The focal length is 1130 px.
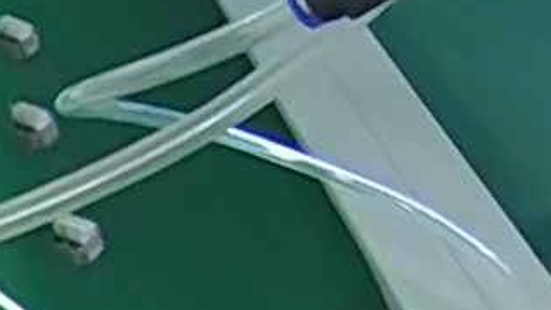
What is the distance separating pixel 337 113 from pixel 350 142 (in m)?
0.021

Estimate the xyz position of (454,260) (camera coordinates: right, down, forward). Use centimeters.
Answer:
(9.3, 5.5, 58.2)

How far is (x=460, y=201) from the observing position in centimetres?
62.3

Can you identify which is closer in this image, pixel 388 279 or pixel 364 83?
pixel 388 279

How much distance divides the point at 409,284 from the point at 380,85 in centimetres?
15.5

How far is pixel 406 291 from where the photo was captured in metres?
0.582

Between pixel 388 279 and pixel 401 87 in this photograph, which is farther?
pixel 401 87

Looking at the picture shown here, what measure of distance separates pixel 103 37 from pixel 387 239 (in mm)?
296

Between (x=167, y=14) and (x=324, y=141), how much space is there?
0.179 meters

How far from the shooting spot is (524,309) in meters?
0.564

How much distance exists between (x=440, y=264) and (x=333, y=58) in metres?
0.172

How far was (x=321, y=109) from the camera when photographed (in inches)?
27.39

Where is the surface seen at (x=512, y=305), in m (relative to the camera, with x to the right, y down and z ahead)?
(0.119, 0.076, 0.566)

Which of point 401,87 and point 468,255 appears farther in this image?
point 401,87

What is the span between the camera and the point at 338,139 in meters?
0.688

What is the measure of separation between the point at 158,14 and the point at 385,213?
0.286 m

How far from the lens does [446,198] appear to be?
63.0cm

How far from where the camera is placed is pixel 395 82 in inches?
27.58

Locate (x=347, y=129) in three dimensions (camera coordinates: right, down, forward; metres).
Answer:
(0.044, -0.016, 0.687)

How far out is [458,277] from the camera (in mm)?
581

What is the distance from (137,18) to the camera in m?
0.802
